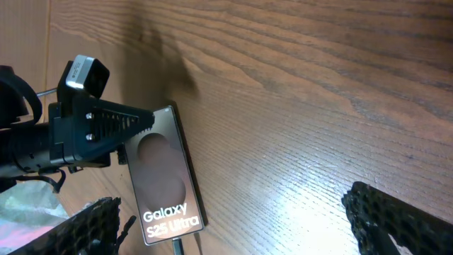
Looking at the image, is the phone situated on the gripper's left or right? Answer in a sentence. Aligning the TCP with the phone requires a shift to the left.
How far forward, along the gripper's axis, is the phone from the tips of the jaws? Answer in a sentence. The along-axis distance from the fingertips to the phone works out to 0.168 m.
